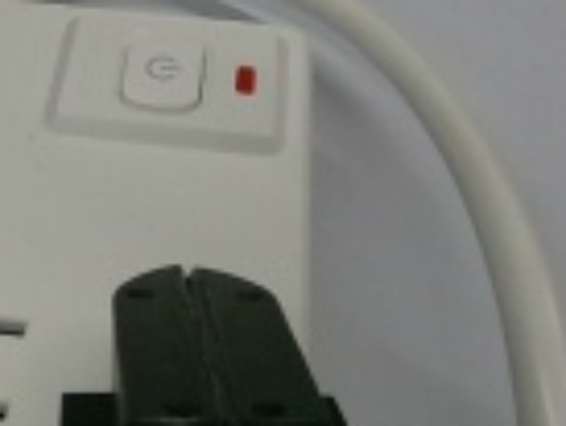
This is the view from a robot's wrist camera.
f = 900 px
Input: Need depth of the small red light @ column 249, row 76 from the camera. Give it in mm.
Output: approximately 154 mm
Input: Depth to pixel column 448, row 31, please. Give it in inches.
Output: approximately 8 in
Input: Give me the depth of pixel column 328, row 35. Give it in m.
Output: approximately 0.21 m
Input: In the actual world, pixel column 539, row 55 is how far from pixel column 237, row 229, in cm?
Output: approximately 10 cm
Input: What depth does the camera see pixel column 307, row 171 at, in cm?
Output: approximately 15 cm
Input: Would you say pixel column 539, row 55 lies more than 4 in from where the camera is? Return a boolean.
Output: true
